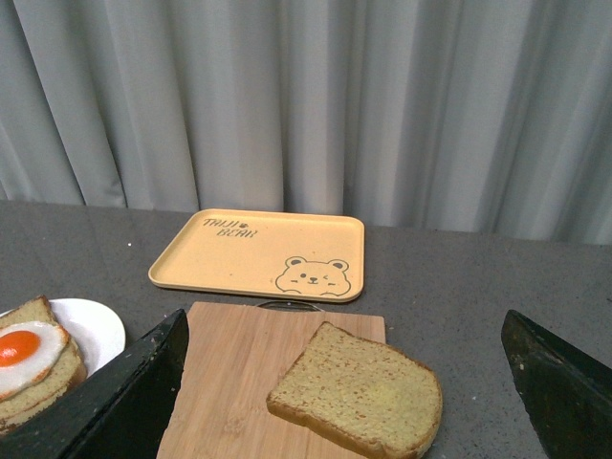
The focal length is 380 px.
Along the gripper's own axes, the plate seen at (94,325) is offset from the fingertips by 25.8 cm left, 24.6 cm down and 25.4 cm forward.
